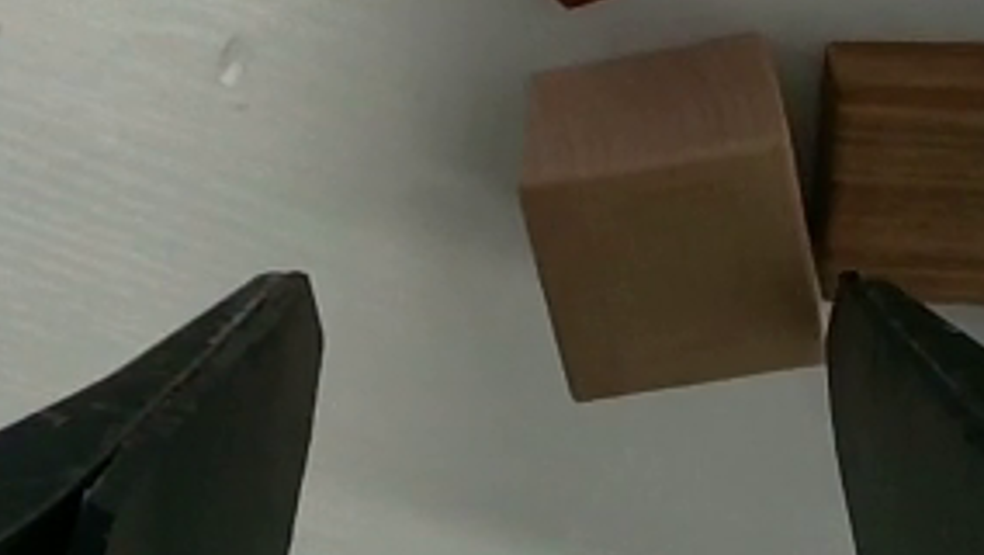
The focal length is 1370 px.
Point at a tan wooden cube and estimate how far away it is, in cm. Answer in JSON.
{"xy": [660, 189], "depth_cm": 14.4}
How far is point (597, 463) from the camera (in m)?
0.20
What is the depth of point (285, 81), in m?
0.17
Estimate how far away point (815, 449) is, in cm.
19.5
